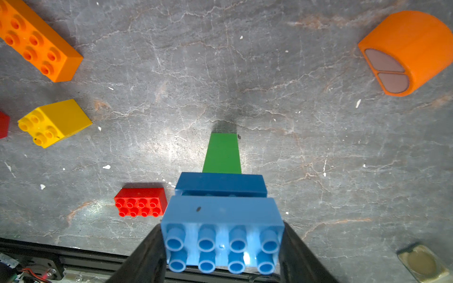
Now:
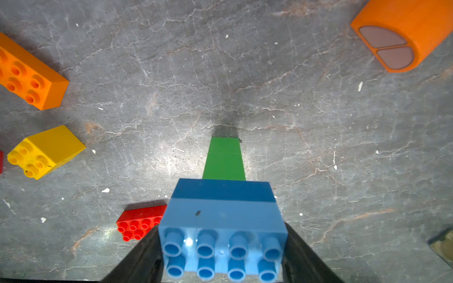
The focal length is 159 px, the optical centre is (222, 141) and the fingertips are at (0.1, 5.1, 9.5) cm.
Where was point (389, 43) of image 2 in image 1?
[390, 68]
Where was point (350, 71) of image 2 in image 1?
[351, 87]
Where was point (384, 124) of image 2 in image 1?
[374, 141]
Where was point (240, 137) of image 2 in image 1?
[240, 134]
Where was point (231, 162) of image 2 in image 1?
[230, 157]
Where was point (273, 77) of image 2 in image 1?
[279, 83]
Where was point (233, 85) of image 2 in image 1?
[241, 85]
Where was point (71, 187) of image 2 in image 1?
[73, 159]
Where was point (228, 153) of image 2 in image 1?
[228, 148]
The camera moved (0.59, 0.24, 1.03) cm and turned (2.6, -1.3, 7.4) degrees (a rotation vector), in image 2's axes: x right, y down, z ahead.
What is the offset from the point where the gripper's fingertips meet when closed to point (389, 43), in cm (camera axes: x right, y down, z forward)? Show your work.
Same point in image 1: (390, 68)
Lens distortion: small, but non-square pixels can throw off triangulation
Estimated depth ≈ 13.1 cm
Right of the camera ≈ 13.9 cm
Down from the camera ≈ -7.6 cm
From the fingertips = (right, down, depth) - fingertips = (13.9, -7.6, 13.1) - (0.1, 5.1, 9.5) = (13.8, -12.7, 3.6) cm
Between the fingers? no
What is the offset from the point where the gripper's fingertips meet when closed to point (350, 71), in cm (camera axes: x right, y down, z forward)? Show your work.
Same point in image 1: (351, 87)
Lens distortion: small
With the camera's turn undone = (351, 87) rotated by (-2.6, 1.3, -7.4) degrees = (347, 78)
Shift in y = 78 - 71 = 7 px, too small to triangulate
Estimated depth ≈ 15.7 cm
Right of the camera ≈ 12.7 cm
Down from the camera ≈ -6.5 cm
From the fingertips = (right, down, depth) - fingertips = (12.7, -6.5, 15.7) - (0.1, 5.1, 9.5) = (12.6, -11.6, 6.2) cm
Between the fingers? no
